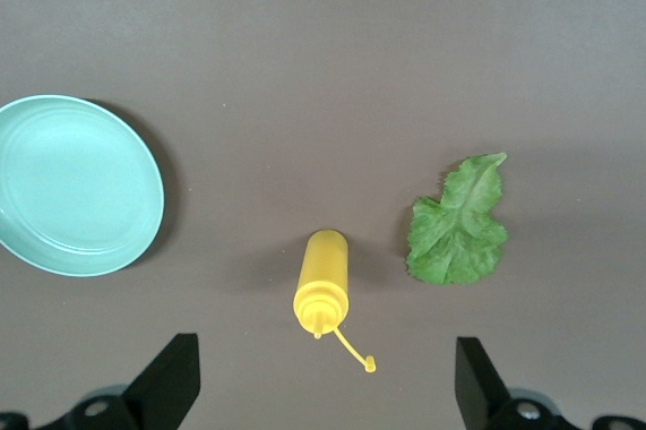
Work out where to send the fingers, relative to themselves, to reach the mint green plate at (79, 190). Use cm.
29.5 centimetres to the left, 2.0 centimetres up, 32.0 centimetres forward.
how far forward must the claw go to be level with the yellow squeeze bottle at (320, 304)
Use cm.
~19.6 centimetres.
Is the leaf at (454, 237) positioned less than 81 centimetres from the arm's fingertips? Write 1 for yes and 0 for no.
1
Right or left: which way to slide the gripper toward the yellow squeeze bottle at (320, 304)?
Left.
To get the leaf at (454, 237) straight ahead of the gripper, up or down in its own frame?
Down.
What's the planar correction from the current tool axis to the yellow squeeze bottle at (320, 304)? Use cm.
2.1 centimetres to the left, 6.2 centimetres down.
